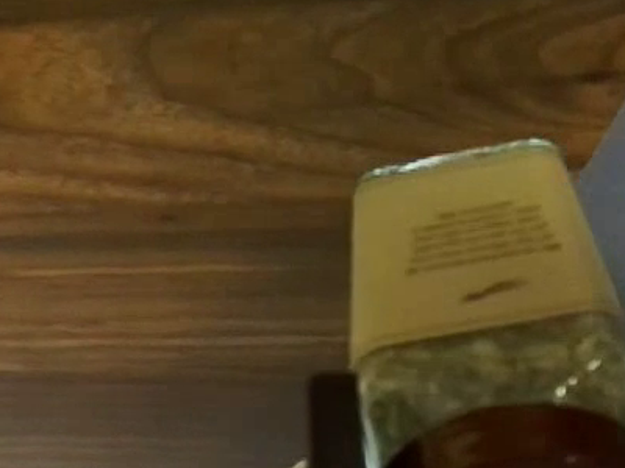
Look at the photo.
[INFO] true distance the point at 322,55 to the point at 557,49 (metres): 0.064
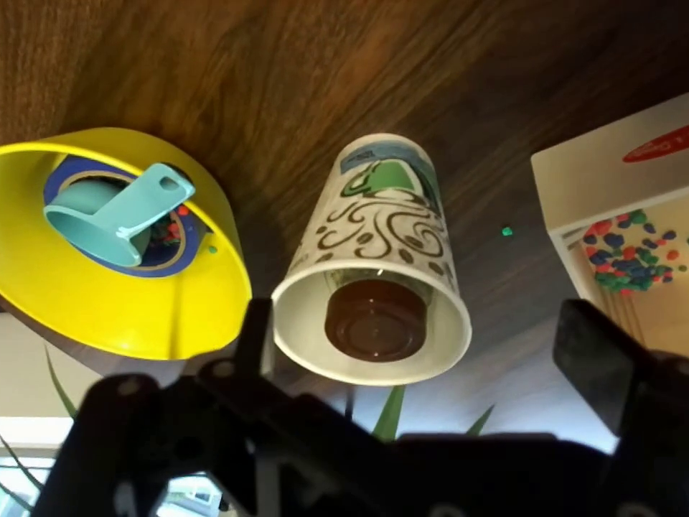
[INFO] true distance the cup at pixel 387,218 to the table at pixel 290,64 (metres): 0.102
